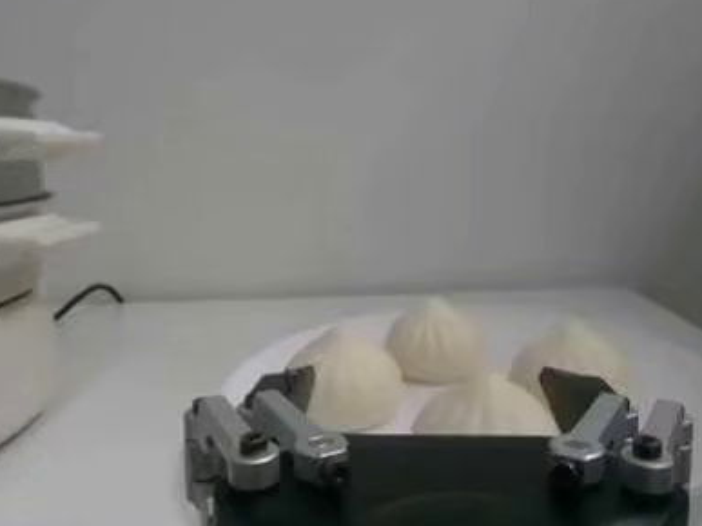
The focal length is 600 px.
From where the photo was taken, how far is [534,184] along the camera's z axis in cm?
70.2

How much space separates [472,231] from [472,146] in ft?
0.331

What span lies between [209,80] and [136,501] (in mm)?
478

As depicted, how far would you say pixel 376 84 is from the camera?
2.230 feet

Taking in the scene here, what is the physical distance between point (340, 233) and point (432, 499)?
582mm

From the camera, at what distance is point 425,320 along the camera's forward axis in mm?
430

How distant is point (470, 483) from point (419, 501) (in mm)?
14

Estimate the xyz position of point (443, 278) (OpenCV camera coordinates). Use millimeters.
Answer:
(113, 18, 721)

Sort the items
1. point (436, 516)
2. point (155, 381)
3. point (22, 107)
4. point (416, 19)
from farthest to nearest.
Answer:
point (416, 19) → point (155, 381) → point (22, 107) → point (436, 516)

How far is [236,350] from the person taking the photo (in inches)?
21.42

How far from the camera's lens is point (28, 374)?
0.404 metres

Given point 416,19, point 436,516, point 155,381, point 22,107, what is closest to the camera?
point 436,516

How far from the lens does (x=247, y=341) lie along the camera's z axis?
570 mm

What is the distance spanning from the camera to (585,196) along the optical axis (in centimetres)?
70.5

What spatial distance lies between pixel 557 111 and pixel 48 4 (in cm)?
58.2

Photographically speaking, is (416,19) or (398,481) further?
(416,19)

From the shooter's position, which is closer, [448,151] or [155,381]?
[155,381]

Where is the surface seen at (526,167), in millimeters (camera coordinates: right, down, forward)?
(210, -113, 698)

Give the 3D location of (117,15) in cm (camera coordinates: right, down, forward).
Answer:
(-25.5, -27.1, 67.0)

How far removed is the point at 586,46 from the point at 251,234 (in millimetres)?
449

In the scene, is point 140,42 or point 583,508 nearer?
point 583,508

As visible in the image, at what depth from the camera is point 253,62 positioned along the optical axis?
26.62 inches

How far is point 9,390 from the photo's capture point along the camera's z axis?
1.271 ft
